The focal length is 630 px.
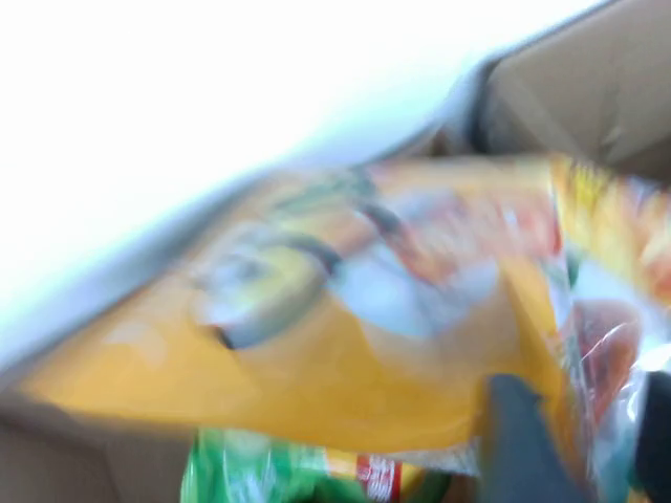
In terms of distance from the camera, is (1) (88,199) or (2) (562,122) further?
(2) (562,122)

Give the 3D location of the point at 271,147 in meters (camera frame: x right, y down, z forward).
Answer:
(-0.031, -0.058, 0.324)

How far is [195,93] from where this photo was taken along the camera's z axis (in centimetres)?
27.4

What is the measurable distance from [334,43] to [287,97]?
33mm

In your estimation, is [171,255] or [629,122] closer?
[171,255]

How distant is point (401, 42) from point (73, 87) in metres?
0.154

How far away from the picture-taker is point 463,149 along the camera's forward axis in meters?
0.405

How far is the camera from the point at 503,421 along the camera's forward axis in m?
0.091

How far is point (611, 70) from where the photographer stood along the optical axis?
41.9 cm

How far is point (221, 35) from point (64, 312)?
187 millimetres

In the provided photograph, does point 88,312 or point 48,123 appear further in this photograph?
point 88,312

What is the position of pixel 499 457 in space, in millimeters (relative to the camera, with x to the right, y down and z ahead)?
(22, 25, 82)

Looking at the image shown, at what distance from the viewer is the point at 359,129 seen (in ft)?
1.141

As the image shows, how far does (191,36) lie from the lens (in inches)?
9.84

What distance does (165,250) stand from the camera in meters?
0.351

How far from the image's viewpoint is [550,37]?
36.8cm

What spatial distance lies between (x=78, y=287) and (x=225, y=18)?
17.1cm

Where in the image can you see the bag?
(346, 315)
